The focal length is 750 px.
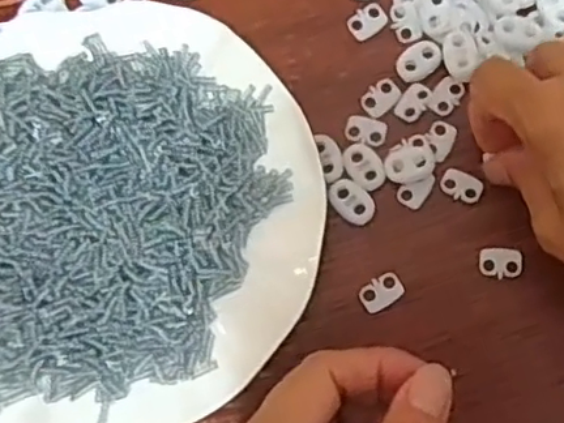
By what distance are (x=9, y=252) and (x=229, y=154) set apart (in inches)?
3.86

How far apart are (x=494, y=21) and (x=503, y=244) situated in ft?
0.344

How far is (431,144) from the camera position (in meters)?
0.335

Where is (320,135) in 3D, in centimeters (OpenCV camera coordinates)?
(1.9, -3.5, 34.4)

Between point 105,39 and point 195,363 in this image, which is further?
point 105,39

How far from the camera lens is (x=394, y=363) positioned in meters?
0.260

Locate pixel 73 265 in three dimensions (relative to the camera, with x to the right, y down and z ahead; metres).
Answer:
(-0.084, 0.022, 0.339)

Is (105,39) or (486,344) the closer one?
(486,344)

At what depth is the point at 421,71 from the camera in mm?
344

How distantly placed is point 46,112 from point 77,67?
25mm

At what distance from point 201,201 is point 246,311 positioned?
5.1 centimetres

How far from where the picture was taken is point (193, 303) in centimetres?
32.8

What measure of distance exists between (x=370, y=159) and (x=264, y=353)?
0.316ft

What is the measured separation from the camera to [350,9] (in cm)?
35.7

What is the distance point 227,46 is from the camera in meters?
0.341

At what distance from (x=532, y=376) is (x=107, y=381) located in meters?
0.177

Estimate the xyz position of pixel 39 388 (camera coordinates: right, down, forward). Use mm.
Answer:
(-93, 70, 326)

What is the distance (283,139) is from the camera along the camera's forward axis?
0.329 m

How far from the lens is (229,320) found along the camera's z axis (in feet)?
1.062

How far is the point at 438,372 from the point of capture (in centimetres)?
25.3
